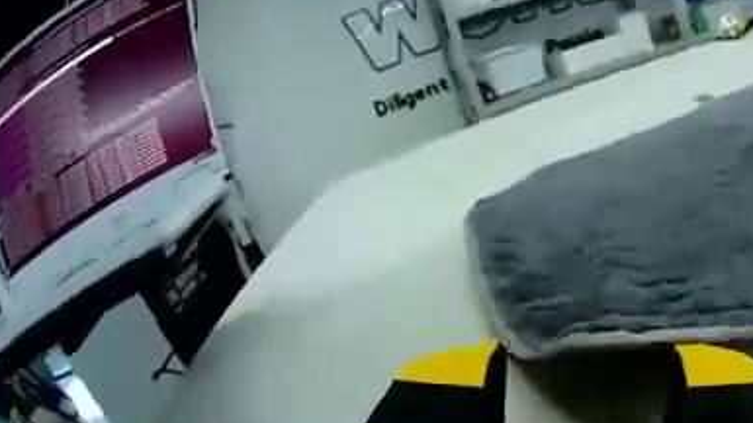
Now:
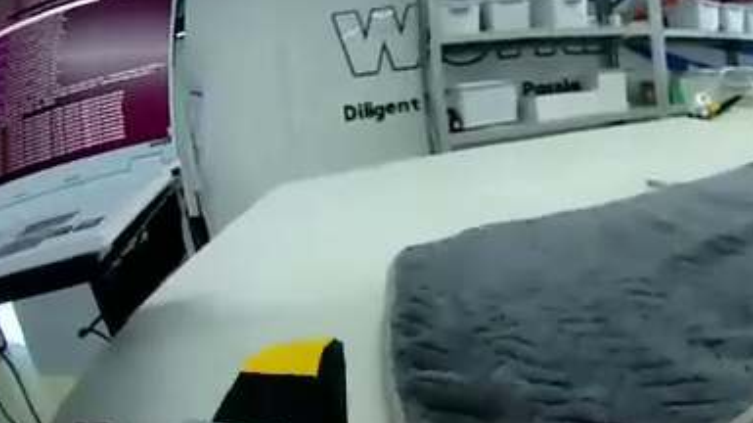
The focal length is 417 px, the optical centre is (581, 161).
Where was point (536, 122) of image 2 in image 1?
[567, 76]
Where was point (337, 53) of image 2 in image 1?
[355, 54]
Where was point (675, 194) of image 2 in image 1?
[729, 103]
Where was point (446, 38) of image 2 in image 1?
[461, 13]
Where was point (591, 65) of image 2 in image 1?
[609, 11]
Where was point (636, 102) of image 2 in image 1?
[660, 39]
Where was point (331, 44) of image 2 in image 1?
[347, 46]
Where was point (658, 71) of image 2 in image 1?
[676, 4]
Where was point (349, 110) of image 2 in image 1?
[379, 105]
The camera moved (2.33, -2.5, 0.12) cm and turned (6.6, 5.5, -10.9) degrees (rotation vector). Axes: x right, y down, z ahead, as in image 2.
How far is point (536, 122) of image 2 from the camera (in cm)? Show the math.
In image 1: (567, 76)
Lens distortion: small
Corrected for the turn = (567, 76) rotated by (-6.6, -5.5, 10.9) degrees = (539, 120)
Disparity in x = 539 - 536 = 3 px, too small to triangulate
Depth ≈ 260.2 cm
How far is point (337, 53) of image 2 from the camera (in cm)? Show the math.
In image 1: (355, 54)
Lens distortion: too large to triangulate
Depth ≈ 232.2 cm
